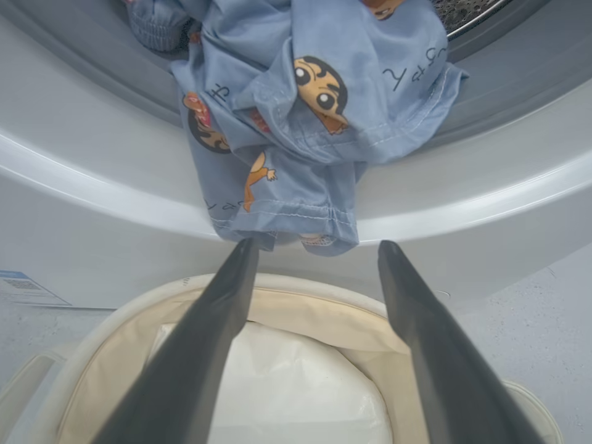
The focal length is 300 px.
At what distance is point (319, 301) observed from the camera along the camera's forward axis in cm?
28.9

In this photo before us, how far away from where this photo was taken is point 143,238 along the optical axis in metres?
0.27

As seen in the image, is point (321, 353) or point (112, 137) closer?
point (112, 137)

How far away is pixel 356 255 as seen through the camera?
290 mm

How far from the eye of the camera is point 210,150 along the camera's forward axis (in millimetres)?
191

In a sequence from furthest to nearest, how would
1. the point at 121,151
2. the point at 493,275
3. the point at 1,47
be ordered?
the point at 493,275 > the point at 121,151 > the point at 1,47

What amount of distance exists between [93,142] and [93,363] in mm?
174

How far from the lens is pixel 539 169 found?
0.676 ft

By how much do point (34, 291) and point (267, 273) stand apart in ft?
0.99

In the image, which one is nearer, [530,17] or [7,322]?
[530,17]

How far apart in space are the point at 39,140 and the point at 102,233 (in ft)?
0.29

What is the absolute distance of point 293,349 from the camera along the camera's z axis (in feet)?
1.14

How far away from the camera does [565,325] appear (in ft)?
1.74

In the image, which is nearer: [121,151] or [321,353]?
[121,151]

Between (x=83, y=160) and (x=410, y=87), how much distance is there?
216 millimetres

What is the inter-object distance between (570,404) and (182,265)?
0.65 m

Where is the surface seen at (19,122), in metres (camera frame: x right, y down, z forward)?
(-0.164, -0.059, 0.187)

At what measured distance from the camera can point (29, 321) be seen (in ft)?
1.37

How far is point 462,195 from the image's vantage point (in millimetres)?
238

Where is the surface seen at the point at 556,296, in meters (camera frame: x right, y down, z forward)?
(0.537, 0.155, 0.563)

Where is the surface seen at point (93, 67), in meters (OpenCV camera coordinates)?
(-0.104, -0.079, 0.160)

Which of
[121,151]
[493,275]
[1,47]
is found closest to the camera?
[1,47]

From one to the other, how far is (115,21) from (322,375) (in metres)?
0.36
